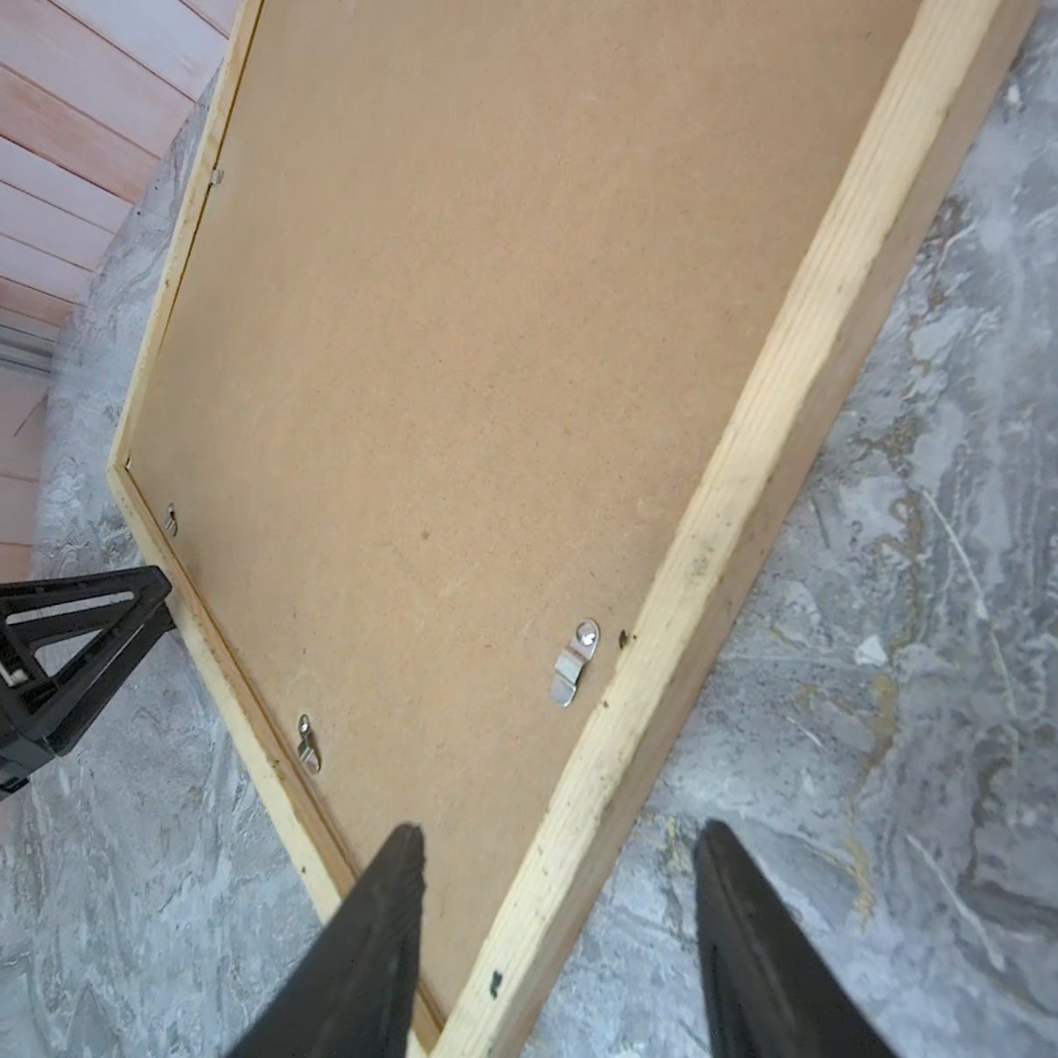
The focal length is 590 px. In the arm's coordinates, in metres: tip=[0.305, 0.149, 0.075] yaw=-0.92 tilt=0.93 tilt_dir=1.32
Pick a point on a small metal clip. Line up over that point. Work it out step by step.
Small metal clip: at (565, 681)
Where the gripper would land: (715, 788)
Error right in the image ≈ -0.040 m
Error up in the image ≈ 0.023 m
Image right, in the arm's axes = (cos(yaw), sin(yaw)) = (cos(-0.92), sin(-0.92)) = (0.606, -0.796)
Image up, in the arm's axes = (-sin(yaw), cos(yaw)) = (0.796, 0.606)
Move = error right · image right + error up · image up = -0.040 · (0.606, -0.796) + 0.023 · (0.796, 0.606) = (-0.006, 0.046) m
Goal = tip + move = (0.305, 0.149) + (-0.006, 0.046) = (0.299, 0.195) m
Distance to move = √((-0.006)² + 0.046²) = 0.046 m
Lined up before the move (within 0.02 m)? 0.046 ≥ 0.02, so no
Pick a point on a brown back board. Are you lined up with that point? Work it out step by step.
Brown back board: at (547, 240)
Where the gripper would land: (715, 788)
Error right in the image ≈ -0.042 m
Error up in the image ≈ 0.151 m
Image right, in the arm's axes = (cos(yaw), sin(yaw)) = (cos(-0.92), sin(-0.92)) = (0.606, -0.796)
Image up, in the arm's axes = (-sin(yaw), cos(yaw)) = (0.796, 0.606)
Move = error right · image right + error up · image up = -0.042 · (0.606, -0.796) + 0.151 · (0.796, 0.606) = (0.095, 0.125) m
Goal = tip + move = (0.305, 0.149) + (0.095, 0.125) = (0.400, 0.274) m
Distance to move = √(0.095² + 0.125²) = 0.157 m
Lined up (within 0.02 m)? 0.157 ≥ 0.02, so no
